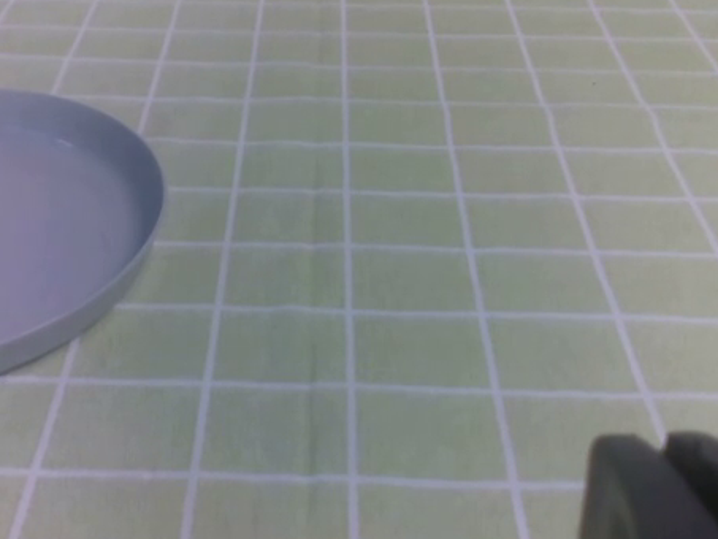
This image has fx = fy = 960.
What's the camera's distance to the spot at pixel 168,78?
The camera is 0.550 m from the spot at pixel 168,78.
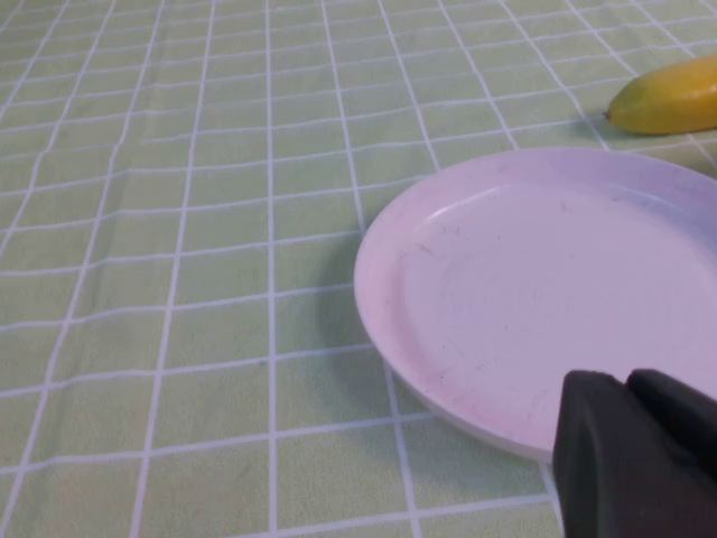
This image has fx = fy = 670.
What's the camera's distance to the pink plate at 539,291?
The camera is 0.307 m from the pink plate at 539,291.
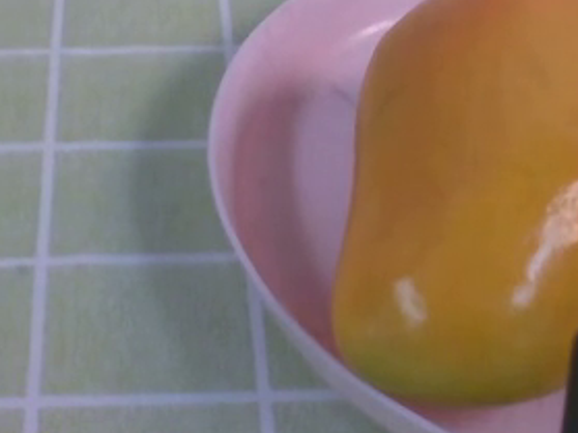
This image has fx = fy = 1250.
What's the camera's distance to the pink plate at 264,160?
The camera is 0.312 m from the pink plate at 264,160.
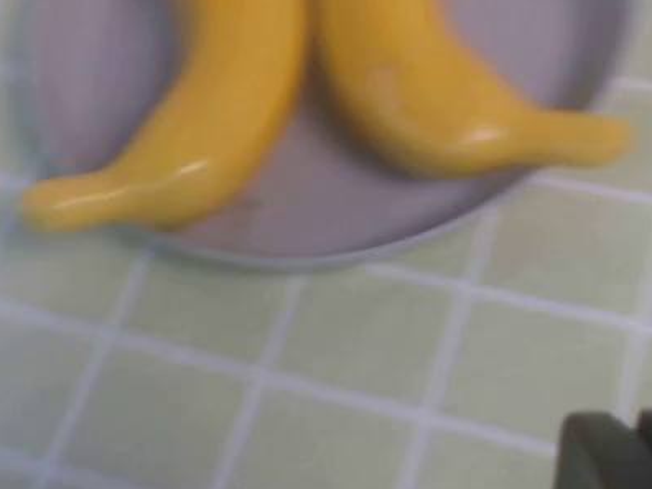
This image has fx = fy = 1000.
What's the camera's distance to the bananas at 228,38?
The camera is 0.320 m from the bananas at 228,38.
